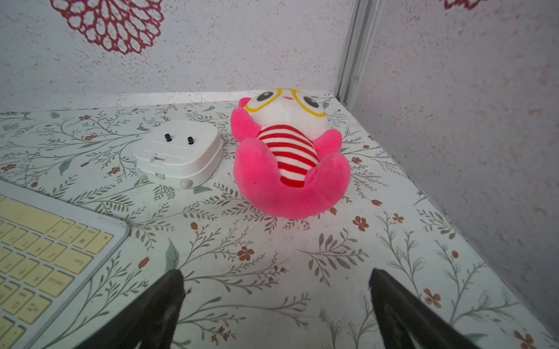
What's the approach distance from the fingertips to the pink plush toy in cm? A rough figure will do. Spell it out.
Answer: Eleven centimetres.
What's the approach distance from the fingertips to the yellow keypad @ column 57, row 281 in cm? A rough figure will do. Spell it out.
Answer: Five centimetres.
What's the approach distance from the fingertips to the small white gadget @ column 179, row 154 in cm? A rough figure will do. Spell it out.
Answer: Fifteen centimetres.
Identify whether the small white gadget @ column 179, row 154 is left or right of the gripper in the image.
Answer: Left.
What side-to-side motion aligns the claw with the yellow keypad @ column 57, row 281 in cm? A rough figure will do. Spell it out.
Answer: Nineteen centimetres to the left.
